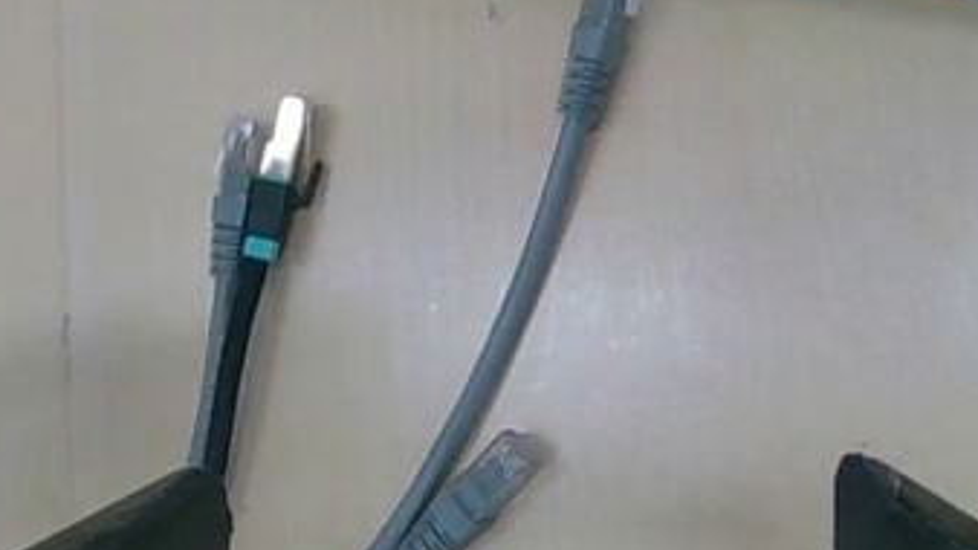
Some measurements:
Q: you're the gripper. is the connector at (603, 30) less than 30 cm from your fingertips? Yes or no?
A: Yes.
